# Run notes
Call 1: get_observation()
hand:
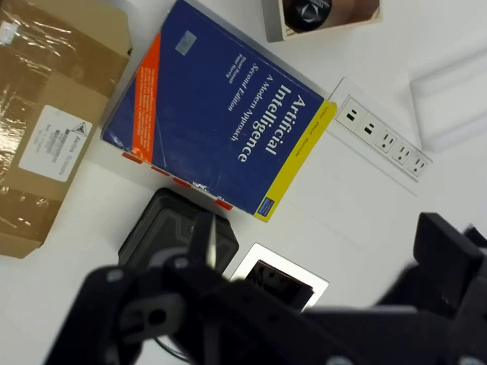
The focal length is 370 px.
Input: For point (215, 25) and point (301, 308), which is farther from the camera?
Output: Point (301, 308)
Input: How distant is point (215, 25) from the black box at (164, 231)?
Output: About 25.1 centimetres
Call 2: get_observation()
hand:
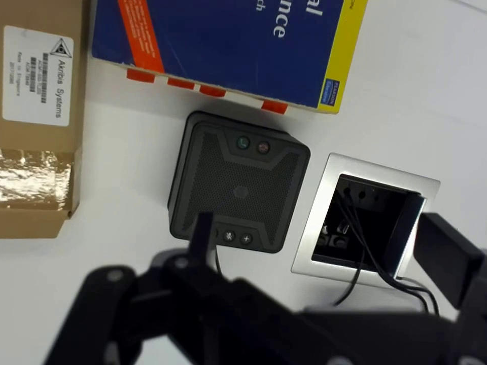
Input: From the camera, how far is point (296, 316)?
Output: About 8.6 centimetres
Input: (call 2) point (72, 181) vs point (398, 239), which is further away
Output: Point (398, 239)
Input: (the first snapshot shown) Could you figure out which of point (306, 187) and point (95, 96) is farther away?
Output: Point (306, 187)
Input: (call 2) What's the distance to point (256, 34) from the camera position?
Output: About 34.9 centimetres
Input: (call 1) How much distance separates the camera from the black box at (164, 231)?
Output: About 45.3 centimetres
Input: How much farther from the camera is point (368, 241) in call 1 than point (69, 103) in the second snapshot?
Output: 31.0 centimetres
